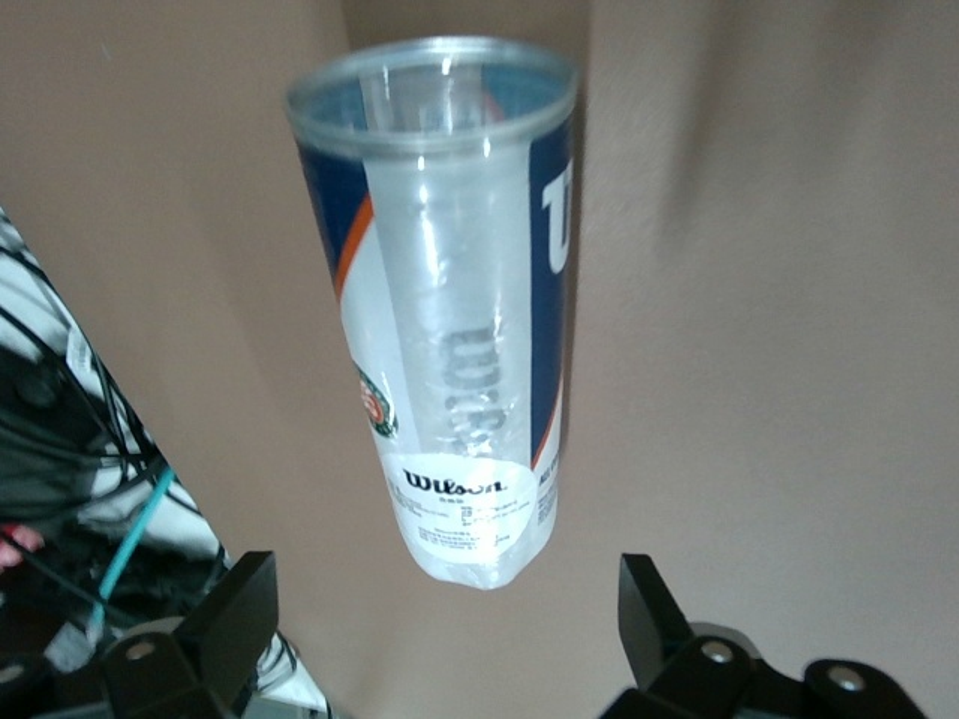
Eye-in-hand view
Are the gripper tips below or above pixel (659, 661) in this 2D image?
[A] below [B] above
B
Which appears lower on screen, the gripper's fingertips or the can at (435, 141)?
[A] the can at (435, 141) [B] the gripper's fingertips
B
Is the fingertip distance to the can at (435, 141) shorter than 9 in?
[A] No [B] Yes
B
